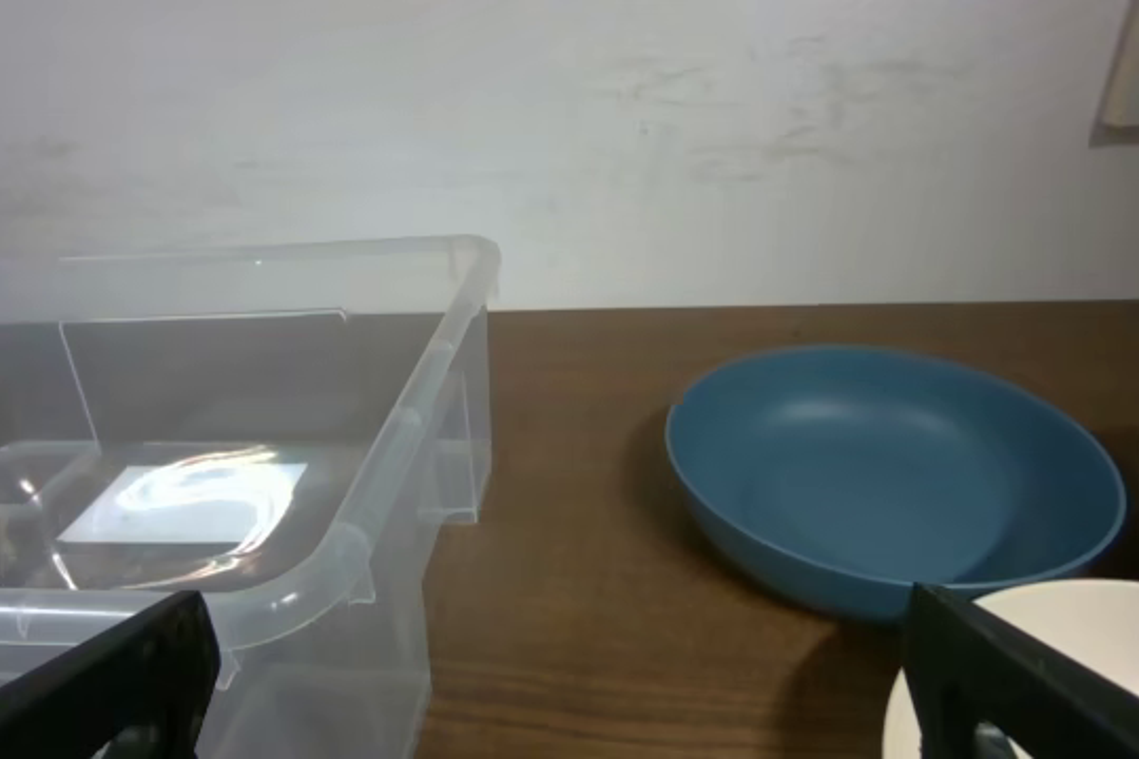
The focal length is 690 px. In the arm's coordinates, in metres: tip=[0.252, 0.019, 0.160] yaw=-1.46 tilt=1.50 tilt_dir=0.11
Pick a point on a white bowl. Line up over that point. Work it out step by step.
White bowl: at (1135, 631)
Where the gripper would land: below the image
Error right in the image ≈ 0.201 m
Error up in the image ≈ 0.102 m
Image right, in the arm's axes = (cos(yaw), sin(yaw)) = (cos(-1.46), sin(-1.46)) = (0.111, -0.994)
Image up, in the arm's axes = (-sin(yaw), cos(yaw)) = (0.994, 0.111)
Move = error right × image right + error up × image up = 0.201 × (0.111, -0.994) + 0.102 × (0.994, 0.111) = (0.124, -0.188) m
Target = tip + move = (0.252, 0.019) + (0.124, -0.188) = (0.376, -0.169) m
Distance to move = √(0.124² + (-0.188)²) = 0.225 m
Lined up already (within 0.02 m)? 0.225 ≥ 0.02, so no
